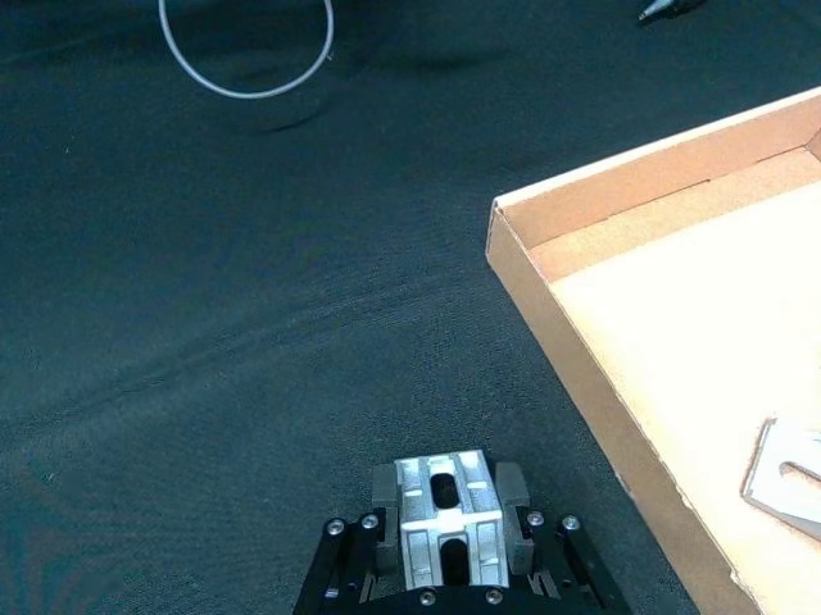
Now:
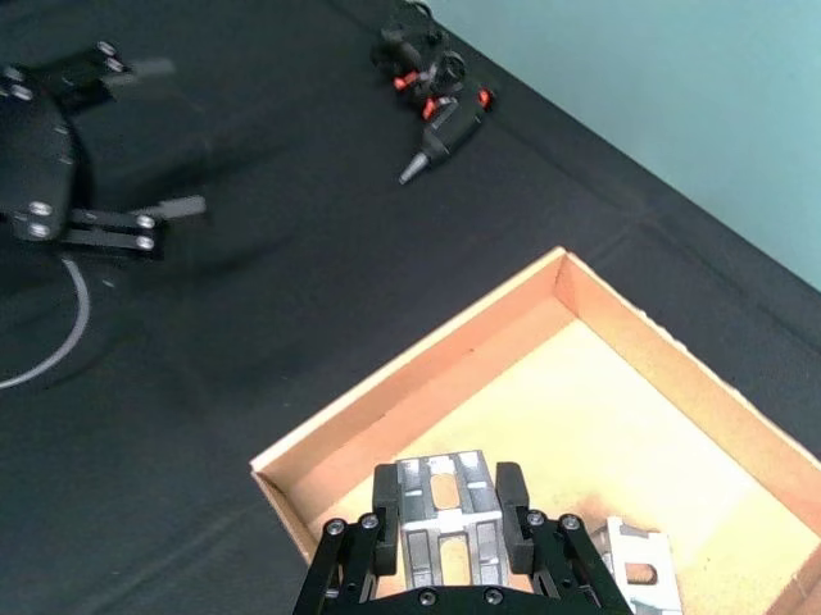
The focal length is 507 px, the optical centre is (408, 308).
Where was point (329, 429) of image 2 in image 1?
[570, 198]
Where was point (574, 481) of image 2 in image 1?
[819, 322]
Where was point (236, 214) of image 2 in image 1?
[458, 22]
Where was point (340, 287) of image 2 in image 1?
[564, 102]
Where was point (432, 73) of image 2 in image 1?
out of view
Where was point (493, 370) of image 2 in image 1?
[731, 204]
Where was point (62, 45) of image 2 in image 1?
out of view
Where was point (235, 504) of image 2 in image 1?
[444, 264]
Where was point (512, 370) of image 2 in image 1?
[753, 208]
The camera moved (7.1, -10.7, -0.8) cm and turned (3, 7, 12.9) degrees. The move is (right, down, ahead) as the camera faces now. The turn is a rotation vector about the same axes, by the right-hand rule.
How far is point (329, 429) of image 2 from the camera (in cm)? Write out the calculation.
Match in image 1: (570, 198)
Lens distortion: small
With the camera's turn undone = (570, 198) rotated by (-3, -7, -12.9) degrees = (479, 203)
Shift in y = 203 - 429 = -226 px
Pixels from centre = 203 - 308 = -105 px
Depth = (focal length * move down - pixels from centre * move ahead) / shift = (507 * (-10.7) - (-105) * (-0.8)) / (-226) = (-5424.9 - 84) / (-226) = -5508.9 / (-226) = 24.4 cm
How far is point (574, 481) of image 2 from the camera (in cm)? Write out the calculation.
Match in image 1: (819, 322)
Lens distortion: small
With the camera's turn undone = (819, 322) rotated by (-3, -7, -12.9) degrees = (721, 268)
Shift in y = 268 - 481 = -213 px
Pixels from centre = 268 - 308 = -40 px
Depth = (focal length * move down - pixels from centre * move ahead) / shift = (507 * (-10.7) - (-40) * (-0.8)) / (-213) = (-5424.9 - 32) / (-213) = -5456.9 / (-213) = 25.6 cm
